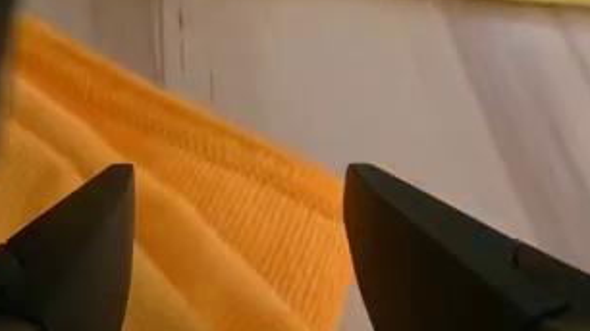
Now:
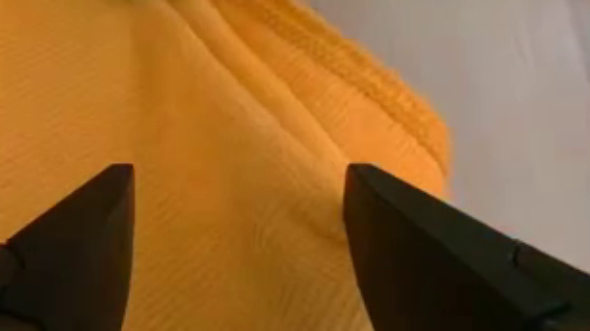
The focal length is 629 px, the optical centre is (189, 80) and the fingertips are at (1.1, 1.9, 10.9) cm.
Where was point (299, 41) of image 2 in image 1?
[188, 143]
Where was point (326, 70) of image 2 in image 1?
[220, 167]
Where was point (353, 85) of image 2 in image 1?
[249, 176]
